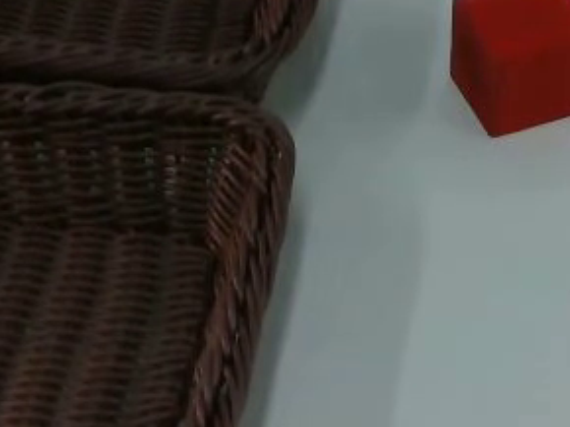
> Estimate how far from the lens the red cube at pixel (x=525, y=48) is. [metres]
approx. 0.509 m
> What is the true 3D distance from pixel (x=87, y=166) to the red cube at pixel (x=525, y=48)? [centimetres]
approx. 19.0 cm
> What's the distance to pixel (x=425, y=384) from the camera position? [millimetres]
approx. 453 mm
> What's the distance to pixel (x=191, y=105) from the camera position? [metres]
approx. 0.473 m
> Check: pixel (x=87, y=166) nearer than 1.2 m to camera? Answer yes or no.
yes
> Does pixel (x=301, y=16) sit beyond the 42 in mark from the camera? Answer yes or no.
no
